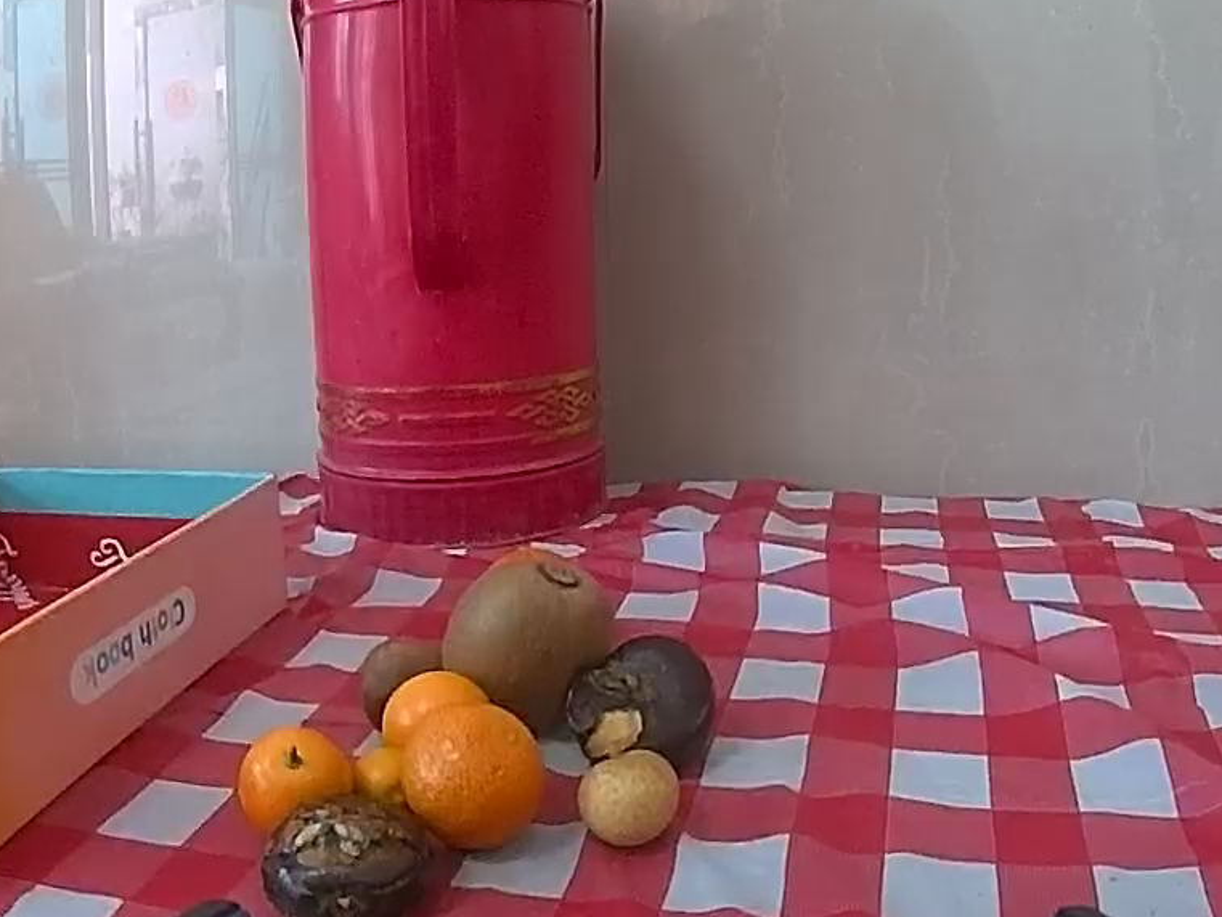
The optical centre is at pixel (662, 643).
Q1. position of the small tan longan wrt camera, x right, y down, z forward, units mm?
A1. (-7, 42, 304)

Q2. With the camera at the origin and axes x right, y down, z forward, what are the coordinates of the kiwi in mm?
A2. (-38, 2, 350)

